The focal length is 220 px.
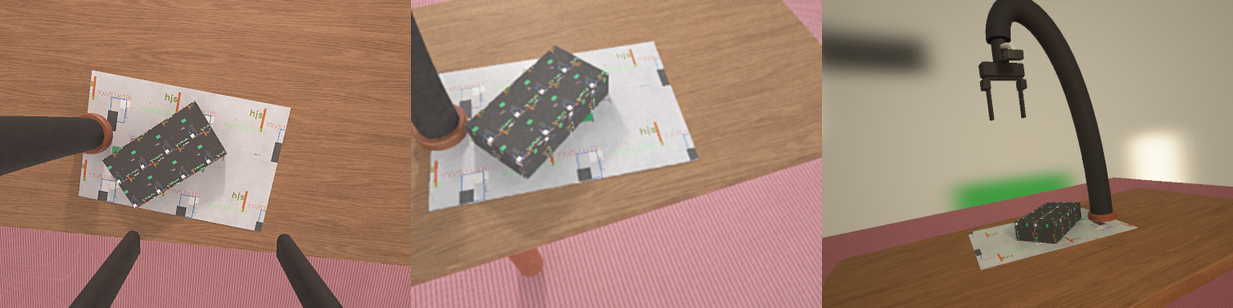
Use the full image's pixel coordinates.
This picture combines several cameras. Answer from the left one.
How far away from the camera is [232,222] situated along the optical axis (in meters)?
0.505

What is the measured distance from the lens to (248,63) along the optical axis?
0.455 metres

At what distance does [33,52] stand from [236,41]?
437 millimetres

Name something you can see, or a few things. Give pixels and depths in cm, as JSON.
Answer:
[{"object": "box", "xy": [165, 155], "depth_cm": 43.4}]

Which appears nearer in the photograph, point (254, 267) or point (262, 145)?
point (262, 145)

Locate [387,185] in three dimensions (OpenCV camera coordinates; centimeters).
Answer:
(40.0, 6.9, 48.1)

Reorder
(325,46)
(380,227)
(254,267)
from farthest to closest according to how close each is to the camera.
1. (254,267)
2. (380,227)
3. (325,46)

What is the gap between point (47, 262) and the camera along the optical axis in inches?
57.19

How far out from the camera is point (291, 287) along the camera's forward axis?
141.0cm

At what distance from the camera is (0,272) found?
1.478 metres

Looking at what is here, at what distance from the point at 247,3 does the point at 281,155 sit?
0.319 meters

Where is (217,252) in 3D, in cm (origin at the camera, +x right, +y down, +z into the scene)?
(7.6, 62.4, 139.4)

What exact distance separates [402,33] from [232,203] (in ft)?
1.603

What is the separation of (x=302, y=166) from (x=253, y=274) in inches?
47.01

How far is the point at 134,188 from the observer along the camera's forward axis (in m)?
0.447

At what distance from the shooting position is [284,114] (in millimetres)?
465

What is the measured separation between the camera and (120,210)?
0.514 metres

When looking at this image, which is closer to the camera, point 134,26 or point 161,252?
point 134,26
